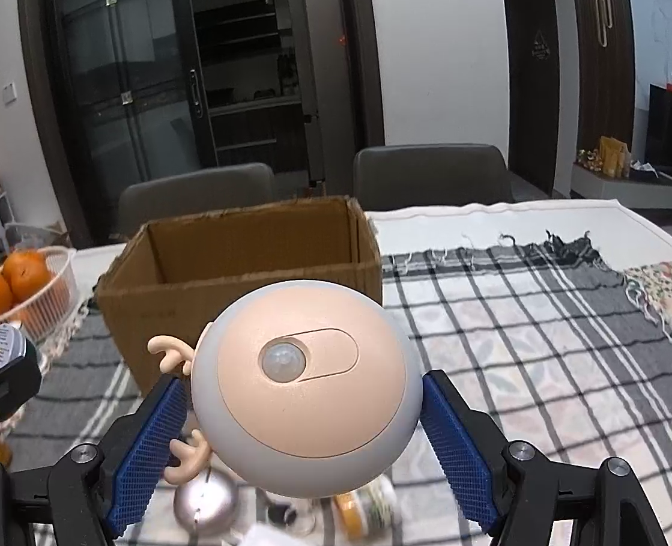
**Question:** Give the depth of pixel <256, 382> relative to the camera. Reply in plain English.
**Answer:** The estimated depth of pixel <256, 382> from the camera is 3.5 inches.

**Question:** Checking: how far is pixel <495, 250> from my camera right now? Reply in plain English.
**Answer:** Looking through the camera, pixel <495, 250> is about 22.6 inches away.

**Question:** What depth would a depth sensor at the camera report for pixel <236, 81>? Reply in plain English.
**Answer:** Along the camera's viewing axis, pixel <236, 81> is 127.9 inches out.

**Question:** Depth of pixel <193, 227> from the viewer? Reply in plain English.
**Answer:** In camera coordinates, pixel <193, 227> has a depth of 14.9 inches.

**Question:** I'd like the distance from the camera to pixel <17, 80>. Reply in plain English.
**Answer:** The camera is separated from pixel <17, 80> by 42.2 inches.

